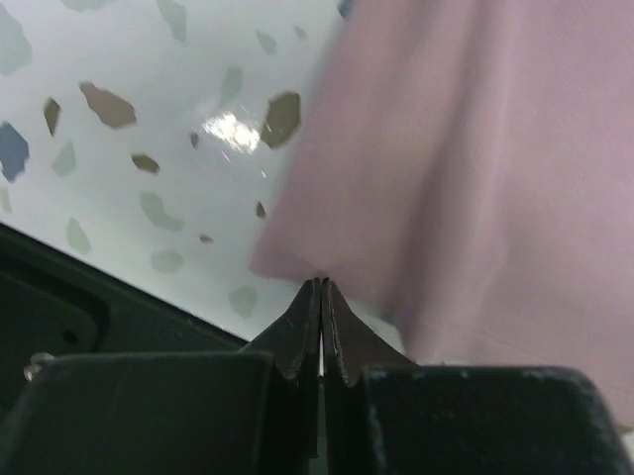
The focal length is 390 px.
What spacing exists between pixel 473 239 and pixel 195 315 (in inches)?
4.66

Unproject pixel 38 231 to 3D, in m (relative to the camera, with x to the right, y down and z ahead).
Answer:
(-0.116, -0.005, 0.156)

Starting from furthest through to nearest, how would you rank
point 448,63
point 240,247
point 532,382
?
point 240,247
point 448,63
point 532,382

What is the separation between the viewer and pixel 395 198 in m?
0.15

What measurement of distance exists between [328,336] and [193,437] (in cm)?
6.4

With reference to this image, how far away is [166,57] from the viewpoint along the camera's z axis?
5.14 inches

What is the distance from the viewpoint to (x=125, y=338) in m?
0.17

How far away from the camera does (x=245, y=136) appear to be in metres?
0.14

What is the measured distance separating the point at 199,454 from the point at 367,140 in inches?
4.87

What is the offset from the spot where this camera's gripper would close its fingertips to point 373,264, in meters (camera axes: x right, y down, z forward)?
(0.021, -0.010, 0.006)

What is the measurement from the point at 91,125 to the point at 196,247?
0.190 ft

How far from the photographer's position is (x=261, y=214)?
0.491ft

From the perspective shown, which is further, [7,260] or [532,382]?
[7,260]

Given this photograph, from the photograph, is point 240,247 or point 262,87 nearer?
point 262,87

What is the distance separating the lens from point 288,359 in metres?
0.08

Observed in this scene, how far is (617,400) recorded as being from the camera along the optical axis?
0.575 ft

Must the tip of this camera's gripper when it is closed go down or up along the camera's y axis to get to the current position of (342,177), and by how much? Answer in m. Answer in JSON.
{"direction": "up", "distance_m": 0.042}

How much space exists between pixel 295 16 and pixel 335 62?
1.9 centimetres

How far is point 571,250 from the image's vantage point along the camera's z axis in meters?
0.15

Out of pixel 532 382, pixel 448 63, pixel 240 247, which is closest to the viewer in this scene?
pixel 532 382

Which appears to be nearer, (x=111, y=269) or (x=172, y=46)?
(x=172, y=46)

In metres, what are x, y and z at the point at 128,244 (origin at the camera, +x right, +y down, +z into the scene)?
(-0.079, 0.001, 0.157)

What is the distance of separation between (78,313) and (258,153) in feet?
0.33

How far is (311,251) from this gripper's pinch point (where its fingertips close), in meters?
0.02

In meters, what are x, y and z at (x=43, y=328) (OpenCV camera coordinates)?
(-0.118, 0.035, 0.161)

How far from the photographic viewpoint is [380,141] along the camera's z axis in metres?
0.14

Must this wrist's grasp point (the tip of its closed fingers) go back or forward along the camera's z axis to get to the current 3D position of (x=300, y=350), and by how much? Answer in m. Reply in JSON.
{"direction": "back", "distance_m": 0.068}
